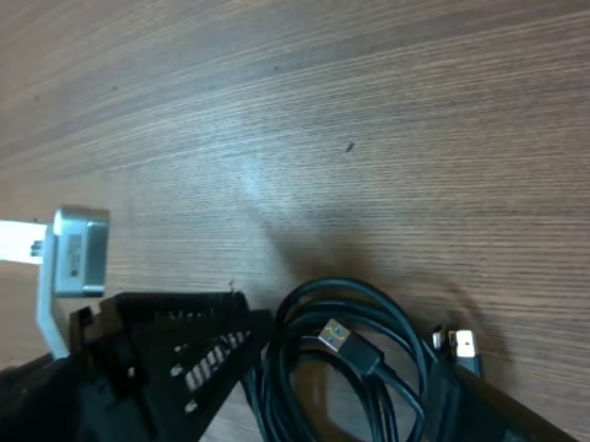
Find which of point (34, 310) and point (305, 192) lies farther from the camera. point (34, 310)
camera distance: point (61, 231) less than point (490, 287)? Yes.
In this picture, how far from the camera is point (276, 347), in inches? 11.1
